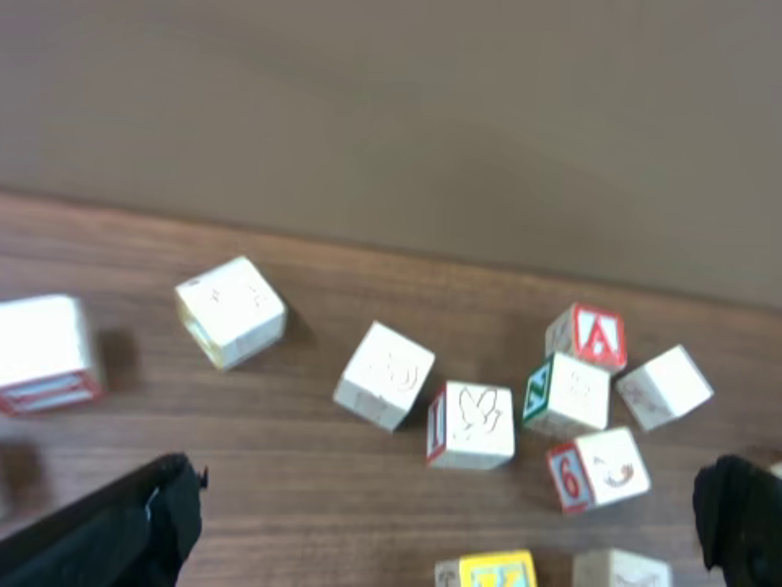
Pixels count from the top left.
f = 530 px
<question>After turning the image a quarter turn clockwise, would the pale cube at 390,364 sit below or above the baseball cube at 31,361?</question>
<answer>below</answer>
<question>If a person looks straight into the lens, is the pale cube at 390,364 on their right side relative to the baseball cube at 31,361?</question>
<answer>no</answer>
